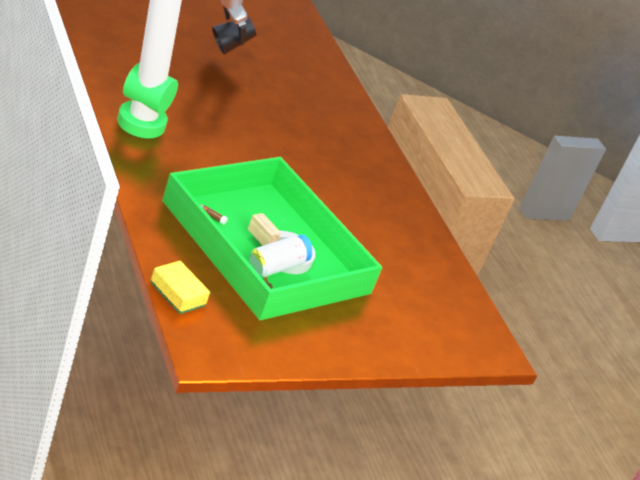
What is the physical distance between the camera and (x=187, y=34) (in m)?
3.575

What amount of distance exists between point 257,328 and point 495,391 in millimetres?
1621

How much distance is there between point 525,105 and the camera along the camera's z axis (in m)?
5.466

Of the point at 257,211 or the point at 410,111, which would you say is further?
the point at 410,111

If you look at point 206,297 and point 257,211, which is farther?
point 257,211

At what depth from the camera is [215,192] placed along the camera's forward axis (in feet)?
9.965

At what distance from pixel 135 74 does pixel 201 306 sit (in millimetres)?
649

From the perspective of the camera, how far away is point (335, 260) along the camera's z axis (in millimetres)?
2976

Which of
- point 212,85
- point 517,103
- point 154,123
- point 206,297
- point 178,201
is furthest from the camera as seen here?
point 517,103

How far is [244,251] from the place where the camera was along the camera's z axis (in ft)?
9.522

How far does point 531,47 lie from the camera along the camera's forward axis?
5.346 m

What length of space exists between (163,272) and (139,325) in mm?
1238

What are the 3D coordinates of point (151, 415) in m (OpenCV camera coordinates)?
(-0.454, 0.473, 3.646)

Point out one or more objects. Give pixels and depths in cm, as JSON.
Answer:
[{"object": "jar", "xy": [281, 255], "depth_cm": 280.6}, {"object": "sponge", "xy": [179, 287], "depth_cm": 268.6}]

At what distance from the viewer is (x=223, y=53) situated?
11.473 ft

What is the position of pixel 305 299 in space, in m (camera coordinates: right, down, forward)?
(-0.030, 0.123, 2.790)

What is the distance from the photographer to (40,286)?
99.58 inches

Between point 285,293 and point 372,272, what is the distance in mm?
232
